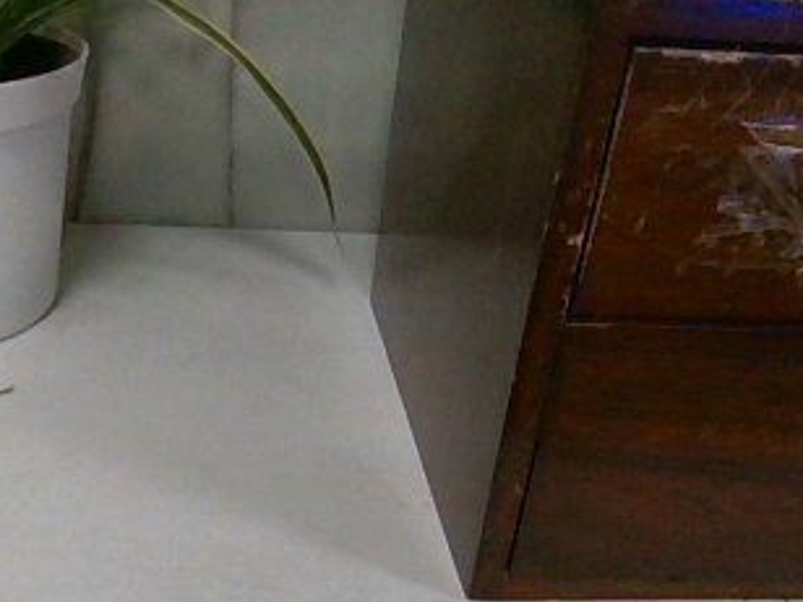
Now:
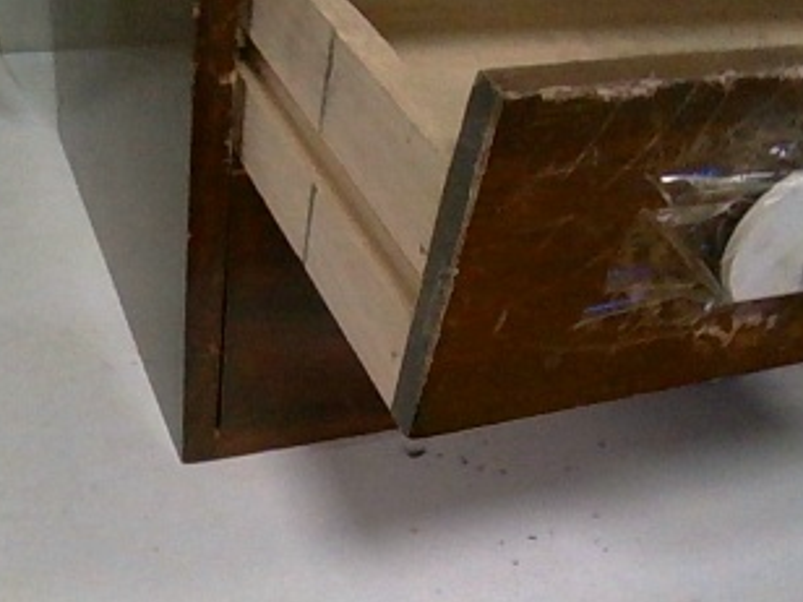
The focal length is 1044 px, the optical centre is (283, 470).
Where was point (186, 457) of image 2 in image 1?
[472, 594]
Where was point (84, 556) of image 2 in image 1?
out of view
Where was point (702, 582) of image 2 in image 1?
out of view
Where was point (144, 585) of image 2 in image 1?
out of view
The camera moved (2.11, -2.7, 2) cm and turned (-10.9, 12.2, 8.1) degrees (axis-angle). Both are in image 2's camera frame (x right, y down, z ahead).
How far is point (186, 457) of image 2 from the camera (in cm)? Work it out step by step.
Same point in image 1: (472, 594)
Lens distortion: small
Corrected for the turn = (472, 594) rotated by (10.9, -12.2, -8.1) degrees = (249, 382)
Parallax in y = 382 - 457 = -75 px
Pixels from centre = 382 - 470 = -88 px
Depth = (focal length · move down - pixels from centre · move ahead) / parallax = (1044 · (-2.7) - (-88) · 2) / (-75) = (-2818.8 - (-176)) / (-75) = -2642.8 / (-75) = 35.2 cm
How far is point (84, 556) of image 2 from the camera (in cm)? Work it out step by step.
Same point in image 1: out of view, so can't triangulate
Depth by eye ≈ 32.3 cm
